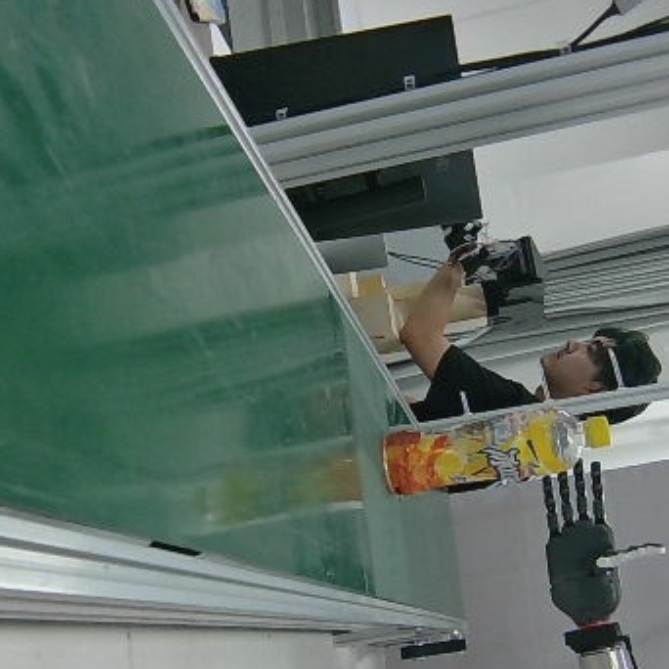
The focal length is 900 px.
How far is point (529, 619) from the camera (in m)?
1.789
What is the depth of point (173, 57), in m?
0.403
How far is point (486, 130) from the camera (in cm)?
75.0
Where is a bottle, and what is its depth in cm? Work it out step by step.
Pixel: (523, 443)
Edges: (491, 413), (503, 482)
Size in the image = √((503 − 491)² + (482 − 413)²) = 70 px
Physical size ≈ 7.7 cm
Distance from the camera = focal length × physical size / size in the image = 900 × 7.7 / 70 = 99.0 cm
